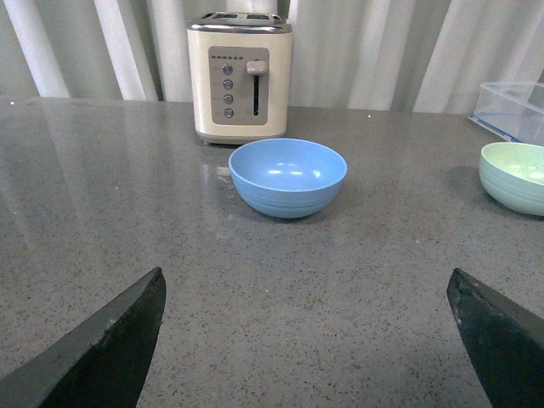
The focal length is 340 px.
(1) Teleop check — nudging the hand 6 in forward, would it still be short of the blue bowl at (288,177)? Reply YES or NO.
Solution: YES
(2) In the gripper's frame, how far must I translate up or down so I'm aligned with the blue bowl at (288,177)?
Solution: 4.6 in down
